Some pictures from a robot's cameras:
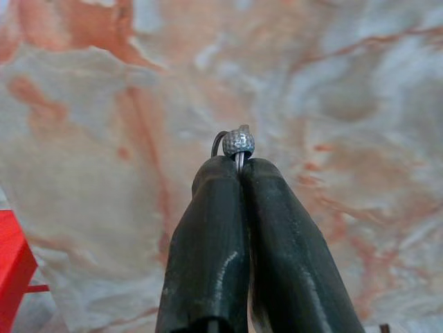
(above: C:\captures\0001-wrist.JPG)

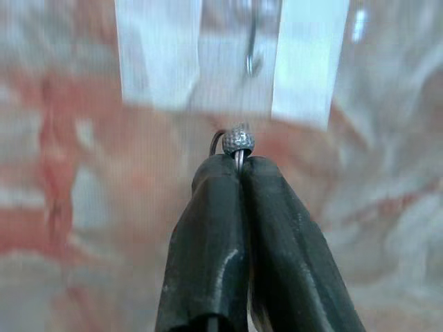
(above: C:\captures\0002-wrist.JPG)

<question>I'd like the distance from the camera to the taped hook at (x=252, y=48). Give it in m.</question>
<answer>0.130 meters.</answer>
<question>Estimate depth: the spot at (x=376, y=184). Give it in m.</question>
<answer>0.169 meters.</answer>
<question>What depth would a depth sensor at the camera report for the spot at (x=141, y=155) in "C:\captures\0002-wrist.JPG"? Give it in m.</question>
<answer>0.141 meters.</answer>
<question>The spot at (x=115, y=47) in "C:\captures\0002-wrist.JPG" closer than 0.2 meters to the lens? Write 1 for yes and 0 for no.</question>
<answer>1</answer>
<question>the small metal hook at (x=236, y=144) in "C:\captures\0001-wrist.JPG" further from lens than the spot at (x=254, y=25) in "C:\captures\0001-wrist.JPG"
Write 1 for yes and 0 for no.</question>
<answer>0</answer>
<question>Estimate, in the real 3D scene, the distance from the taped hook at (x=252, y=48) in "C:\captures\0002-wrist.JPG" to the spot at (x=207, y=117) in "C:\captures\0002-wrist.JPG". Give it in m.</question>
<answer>0.039 meters.</answer>
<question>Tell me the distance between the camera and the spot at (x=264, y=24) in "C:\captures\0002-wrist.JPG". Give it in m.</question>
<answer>0.127 meters.</answer>
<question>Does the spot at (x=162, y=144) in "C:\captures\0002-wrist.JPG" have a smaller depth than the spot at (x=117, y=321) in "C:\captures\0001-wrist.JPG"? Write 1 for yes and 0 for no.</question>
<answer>1</answer>
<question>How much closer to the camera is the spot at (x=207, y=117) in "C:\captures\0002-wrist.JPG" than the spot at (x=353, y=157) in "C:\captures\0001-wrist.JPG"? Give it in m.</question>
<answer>0.148 meters.</answer>
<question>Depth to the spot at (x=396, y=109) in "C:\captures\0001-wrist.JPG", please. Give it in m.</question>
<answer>0.262 meters.</answer>
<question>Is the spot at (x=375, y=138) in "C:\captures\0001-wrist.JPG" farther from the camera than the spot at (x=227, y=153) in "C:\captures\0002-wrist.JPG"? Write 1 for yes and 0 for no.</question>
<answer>1</answer>
